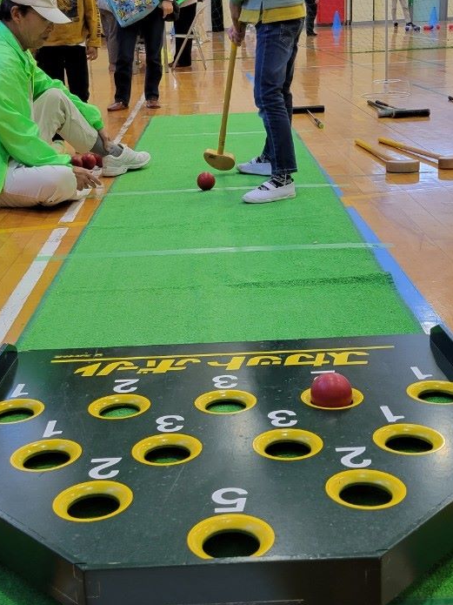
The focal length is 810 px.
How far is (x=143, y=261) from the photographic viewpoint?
9.94 ft

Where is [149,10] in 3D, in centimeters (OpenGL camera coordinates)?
(-60, 229, -617)

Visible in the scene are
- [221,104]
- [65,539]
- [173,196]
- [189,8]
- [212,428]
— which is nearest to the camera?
[65,539]

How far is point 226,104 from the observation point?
13.3 ft

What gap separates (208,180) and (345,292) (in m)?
1.61

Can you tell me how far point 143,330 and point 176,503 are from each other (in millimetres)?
983

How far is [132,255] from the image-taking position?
3.11 metres

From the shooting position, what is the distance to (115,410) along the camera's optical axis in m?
1.80

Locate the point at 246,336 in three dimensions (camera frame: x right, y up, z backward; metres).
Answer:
(0.06, -0.09, -2.27)

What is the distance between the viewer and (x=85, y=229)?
3523mm

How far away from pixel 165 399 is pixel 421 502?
620 mm

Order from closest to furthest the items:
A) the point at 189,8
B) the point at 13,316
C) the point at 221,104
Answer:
the point at 13,316
the point at 221,104
the point at 189,8

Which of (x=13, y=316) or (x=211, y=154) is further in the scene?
(x=211, y=154)

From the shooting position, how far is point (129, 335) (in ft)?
7.61

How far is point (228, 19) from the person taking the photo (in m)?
21.5

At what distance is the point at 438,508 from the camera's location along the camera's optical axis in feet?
4.36

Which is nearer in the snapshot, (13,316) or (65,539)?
(65,539)

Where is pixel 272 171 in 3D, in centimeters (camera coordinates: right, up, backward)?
(22, 63, -386)

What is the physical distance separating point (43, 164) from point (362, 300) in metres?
1.88

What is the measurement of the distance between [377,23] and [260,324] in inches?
799

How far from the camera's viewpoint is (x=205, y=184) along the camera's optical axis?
158 inches

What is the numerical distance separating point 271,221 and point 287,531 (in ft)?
7.36

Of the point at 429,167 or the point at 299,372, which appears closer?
the point at 299,372
